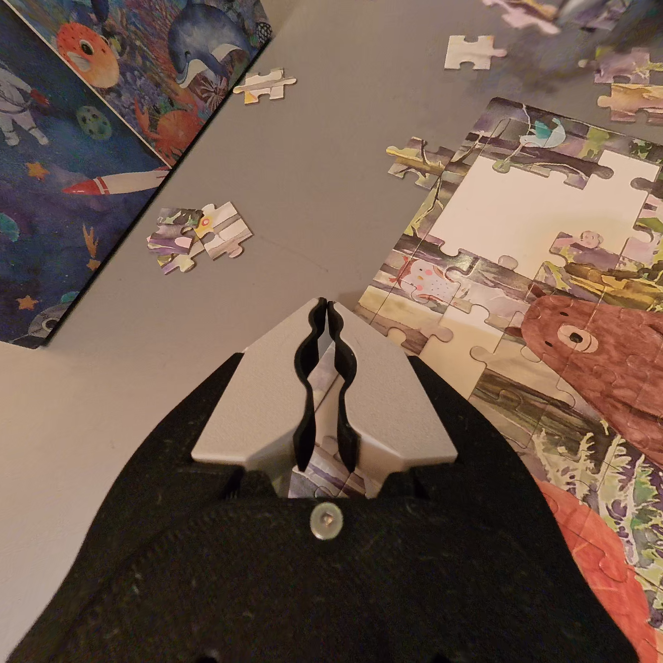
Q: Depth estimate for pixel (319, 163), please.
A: Looks like 0.194 meters.
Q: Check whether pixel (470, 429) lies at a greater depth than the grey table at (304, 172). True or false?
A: False.
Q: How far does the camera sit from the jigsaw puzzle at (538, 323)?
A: 0.147 meters from the camera.
